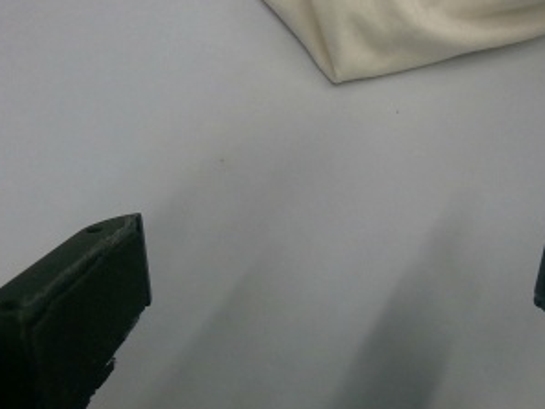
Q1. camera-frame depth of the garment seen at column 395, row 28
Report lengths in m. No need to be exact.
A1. 0.16

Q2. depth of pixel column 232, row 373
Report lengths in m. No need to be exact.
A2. 0.12

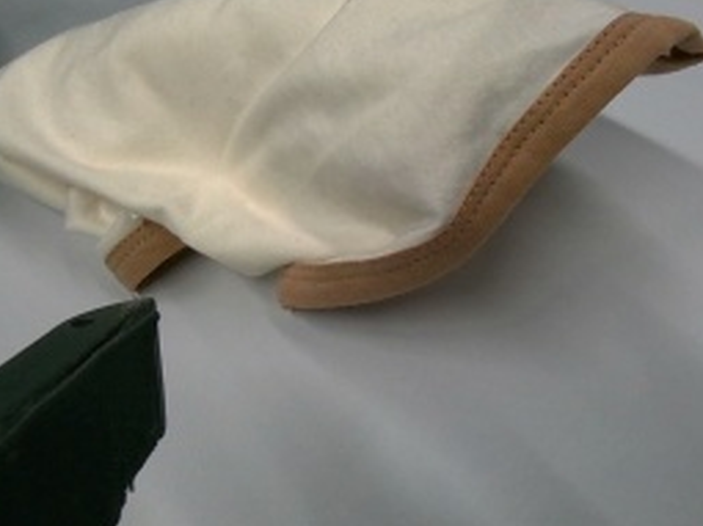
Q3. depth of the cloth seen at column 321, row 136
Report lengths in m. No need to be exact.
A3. 0.14

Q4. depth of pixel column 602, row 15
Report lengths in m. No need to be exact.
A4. 0.12

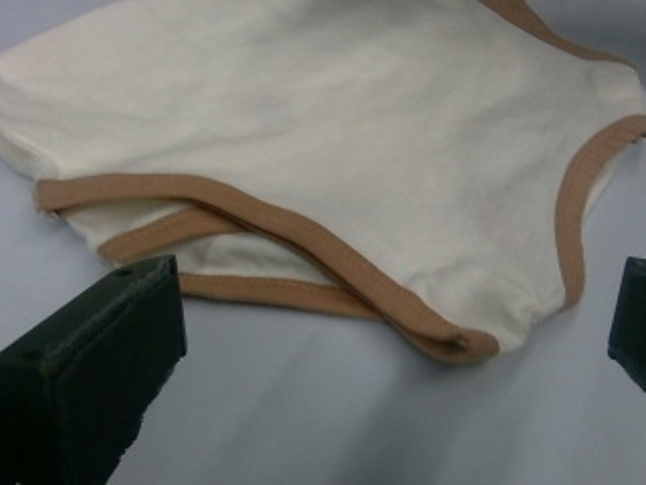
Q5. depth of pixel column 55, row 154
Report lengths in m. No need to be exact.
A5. 0.17

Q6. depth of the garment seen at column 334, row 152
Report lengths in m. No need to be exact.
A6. 0.19

